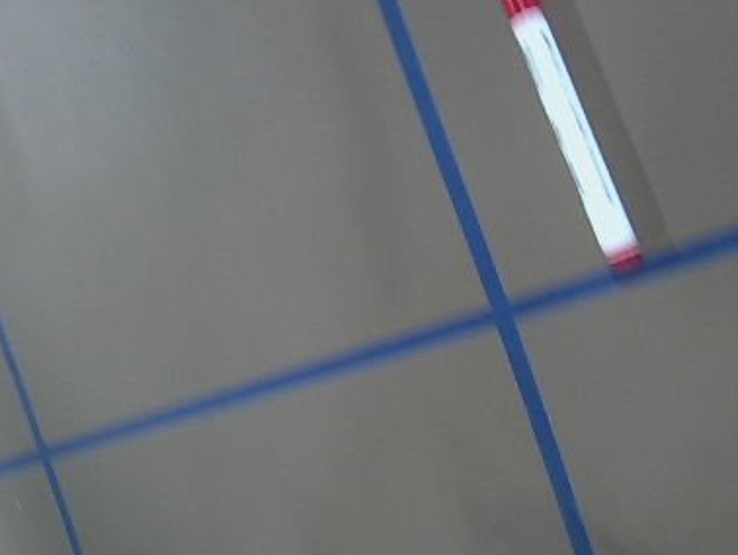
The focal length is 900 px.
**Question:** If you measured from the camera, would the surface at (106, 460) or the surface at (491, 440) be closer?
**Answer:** the surface at (491, 440)

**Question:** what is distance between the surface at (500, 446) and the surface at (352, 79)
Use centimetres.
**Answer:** roughly 20.8 centimeters

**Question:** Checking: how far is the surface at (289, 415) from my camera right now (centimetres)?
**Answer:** roughly 53.8 centimeters

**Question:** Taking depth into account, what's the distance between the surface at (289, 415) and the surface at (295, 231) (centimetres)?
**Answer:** roughly 11.1 centimeters

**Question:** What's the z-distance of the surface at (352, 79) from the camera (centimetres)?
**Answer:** roughly 48.6 centimeters

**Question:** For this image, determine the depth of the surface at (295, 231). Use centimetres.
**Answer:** roughly 51.8 centimeters

